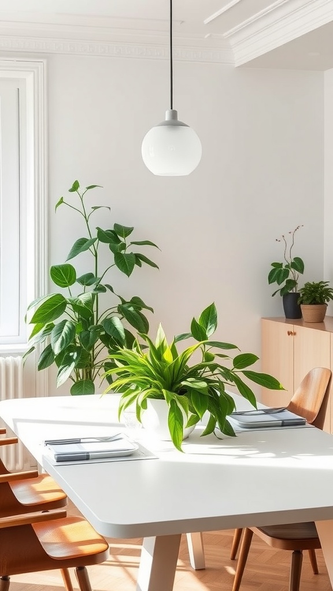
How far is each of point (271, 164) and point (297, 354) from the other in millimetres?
1336

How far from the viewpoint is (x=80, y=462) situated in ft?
7.33

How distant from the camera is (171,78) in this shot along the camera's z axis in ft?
9.30

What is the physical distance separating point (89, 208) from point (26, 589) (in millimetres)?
2360

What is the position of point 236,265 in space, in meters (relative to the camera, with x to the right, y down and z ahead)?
(0.47, -0.21, 5.01)

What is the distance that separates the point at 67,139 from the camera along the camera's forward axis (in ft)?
15.1

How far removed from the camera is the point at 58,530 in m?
2.44

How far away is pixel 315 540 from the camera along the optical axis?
243cm

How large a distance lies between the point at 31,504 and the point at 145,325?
1.89 meters

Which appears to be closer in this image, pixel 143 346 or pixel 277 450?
pixel 277 450

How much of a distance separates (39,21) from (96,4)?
1.49ft

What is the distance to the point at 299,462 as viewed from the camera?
223 centimetres

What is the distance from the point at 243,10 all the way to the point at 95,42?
0.97 m

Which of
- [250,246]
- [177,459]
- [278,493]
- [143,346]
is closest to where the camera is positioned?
[278,493]

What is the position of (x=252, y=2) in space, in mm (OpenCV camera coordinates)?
(478, -1625, 4090)

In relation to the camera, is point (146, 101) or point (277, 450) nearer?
point (277, 450)

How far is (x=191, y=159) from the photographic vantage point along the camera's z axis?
9.17 feet

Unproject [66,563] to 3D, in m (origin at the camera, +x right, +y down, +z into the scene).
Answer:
(-0.30, 0.80, 2.21)

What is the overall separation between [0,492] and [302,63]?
358cm

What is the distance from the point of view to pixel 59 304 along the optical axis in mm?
4199

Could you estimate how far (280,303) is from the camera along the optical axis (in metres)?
5.15

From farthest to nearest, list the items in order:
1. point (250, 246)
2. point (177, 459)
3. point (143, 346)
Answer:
point (250, 246), point (143, 346), point (177, 459)

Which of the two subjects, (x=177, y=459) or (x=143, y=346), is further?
(x=143, y=346)
